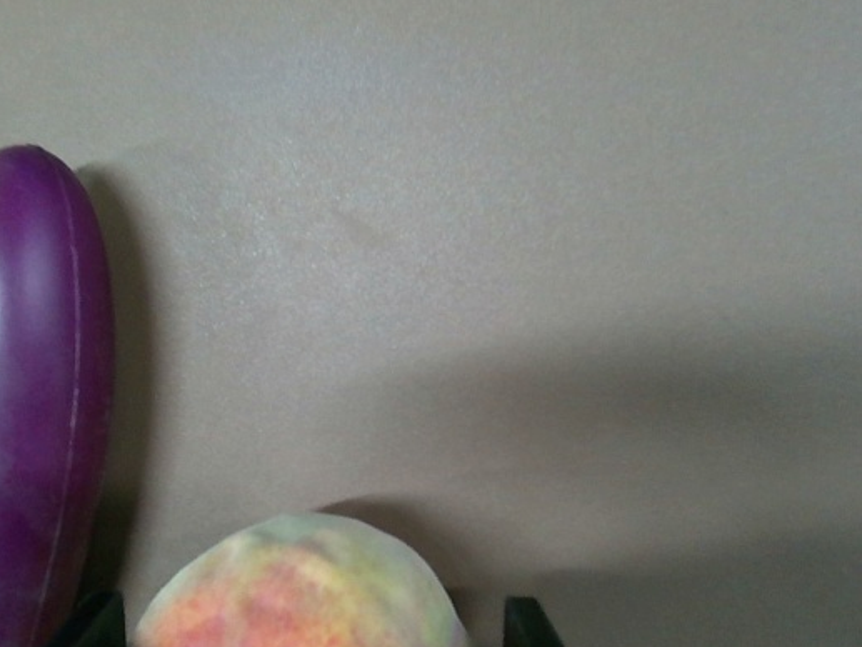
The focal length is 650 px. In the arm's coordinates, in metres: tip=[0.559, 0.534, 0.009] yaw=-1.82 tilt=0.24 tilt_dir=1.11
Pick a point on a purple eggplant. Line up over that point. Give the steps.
Purple eggplant: pixel (27, 314)
Going straight down, the gripper lands at: (320, 610)
Offset right in the image ~ -0.063 m
Offset up in the image ~ 0.076 m
Image right, in the arm's axes = (cos(yaw), sin(yaw)) = (cos(-1.82), sin(-1.82)) = (-0.247, -0.969)
Image up, in the arm's axes = (-sin(yaw), cos(yaw)) = (0.969, -0.247)
Move = offset right * image right + offset up * image up = -0.063 * (-0.247, -0.969) + 0.076 * (0.969, -0.247) = (0.089, 0.042) m
New position = tip + move = (0.559, 0.534) + (0.089, 0.042) = (0.648, 0.576) m
Distance to move = sqrt(0.089**2 + 0.042**2) = 0.098 m
Lined up before the move (within 0.02 m)? 0.098 >= 0.02, so no
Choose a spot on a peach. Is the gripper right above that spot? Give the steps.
Peach: pixel (309, 632)
Going straight down, the gripper lands at: (320, 610)
Offset right in the image ~ 0.011 m
Offset up in the image ~ 0.016 m (measured parallel to the ground, though from here the point appears below the landing spot)
Image right, in the arm's axes = (cos(yaw), sin(yaw)) = (cos(-1.82), sin(-1.82)) = (-0.247, -0.969)
Image up, in the arm's axes = (-sin(yaw), cos(yaw)) = (0.969, -0.247)
Move = offset right * image right + offset up * image up = 0.011 * (-0.247, -0.969) + 0.016 * (0.969, -0.247) = (0.013, -0.015) m
New position = tip + move = (0.559, 0.534) + (0.013, -0.015) = (0.572, 0.519) m
Distance to move = sqrt(0.013**2 + (-0.015)**2) = 0.01985 m
Lined up (within 0.02 m)? 0.01985 < 0.02, so yes
